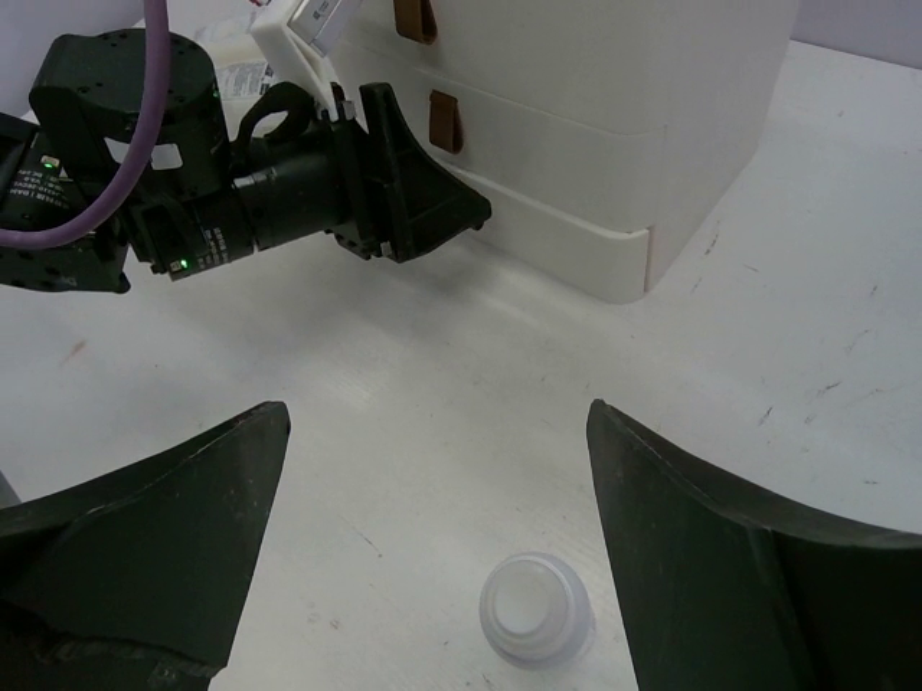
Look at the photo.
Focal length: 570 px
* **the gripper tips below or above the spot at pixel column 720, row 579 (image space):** Above.
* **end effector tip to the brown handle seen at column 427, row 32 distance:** 24 cm.
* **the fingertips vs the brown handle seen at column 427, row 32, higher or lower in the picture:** Lower.
